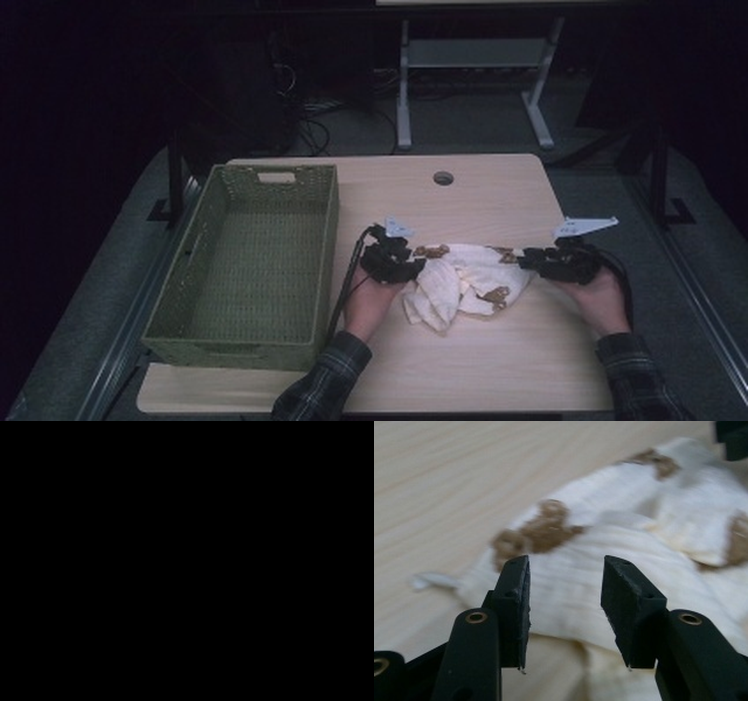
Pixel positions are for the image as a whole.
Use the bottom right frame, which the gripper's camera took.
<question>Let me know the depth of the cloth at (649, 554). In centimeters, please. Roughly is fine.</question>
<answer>About 16 centimeters from the camera.</answer>
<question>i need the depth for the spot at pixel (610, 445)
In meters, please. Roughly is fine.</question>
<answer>Estimated at 0.26 meters.</answer>
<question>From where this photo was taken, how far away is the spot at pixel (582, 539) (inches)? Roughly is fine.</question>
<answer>The camera is 7 inches from the spot at pixel (582, 539).</answer>
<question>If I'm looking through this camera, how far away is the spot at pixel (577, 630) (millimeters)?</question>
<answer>Close to 158 millimeters.</answer>
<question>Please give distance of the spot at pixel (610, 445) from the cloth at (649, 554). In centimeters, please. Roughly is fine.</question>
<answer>Estimated: 16 centimeters.</answer>
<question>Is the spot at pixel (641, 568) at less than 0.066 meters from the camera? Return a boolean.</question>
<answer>False</answer>
